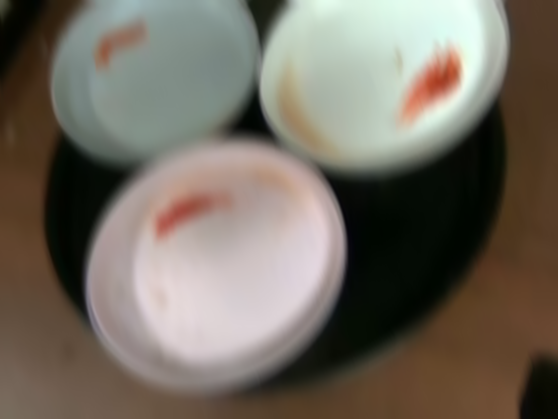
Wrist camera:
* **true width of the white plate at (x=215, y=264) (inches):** 7.3
